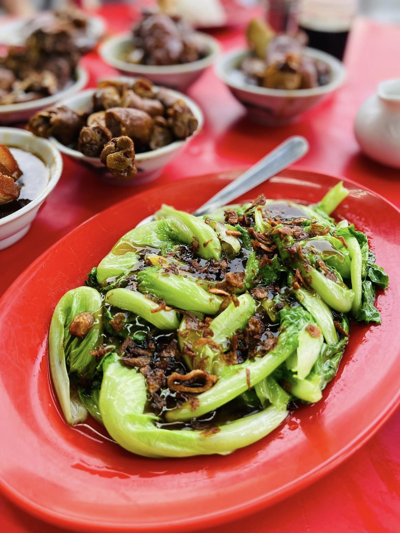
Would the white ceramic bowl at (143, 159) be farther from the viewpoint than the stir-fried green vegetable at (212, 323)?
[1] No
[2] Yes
2
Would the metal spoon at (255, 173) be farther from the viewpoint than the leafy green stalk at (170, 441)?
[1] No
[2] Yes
2
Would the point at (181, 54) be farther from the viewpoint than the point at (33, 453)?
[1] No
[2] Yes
2
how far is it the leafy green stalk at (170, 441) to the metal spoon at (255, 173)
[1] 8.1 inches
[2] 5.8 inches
1
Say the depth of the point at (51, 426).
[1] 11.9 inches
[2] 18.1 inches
1
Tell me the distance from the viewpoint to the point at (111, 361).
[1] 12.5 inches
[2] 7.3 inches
1
